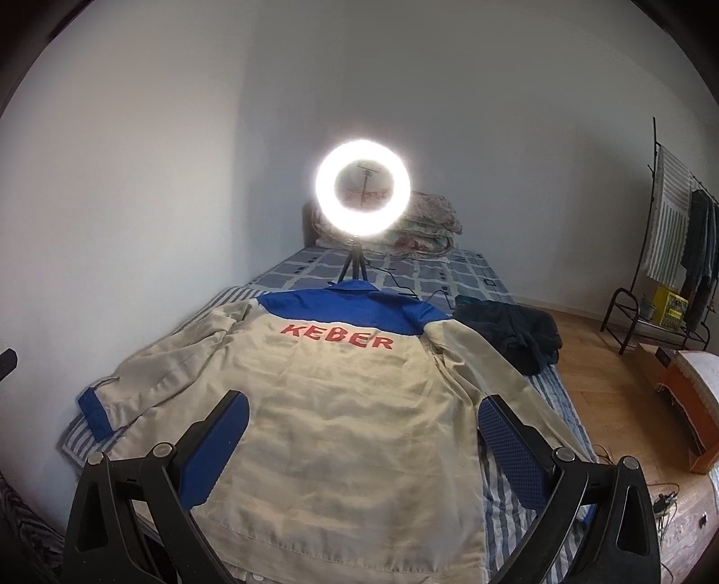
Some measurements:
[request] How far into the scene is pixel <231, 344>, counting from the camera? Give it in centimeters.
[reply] 59.7 cm or so.
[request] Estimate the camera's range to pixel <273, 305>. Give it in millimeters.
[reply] Roughly 766 mm.
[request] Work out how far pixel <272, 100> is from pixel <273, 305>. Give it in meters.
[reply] Roughly 0.953 m.
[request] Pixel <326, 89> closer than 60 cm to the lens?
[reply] no
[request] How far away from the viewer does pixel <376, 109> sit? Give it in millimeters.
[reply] Around 1475 mm.
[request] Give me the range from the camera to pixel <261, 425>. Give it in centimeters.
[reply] That's 38.5 cm.
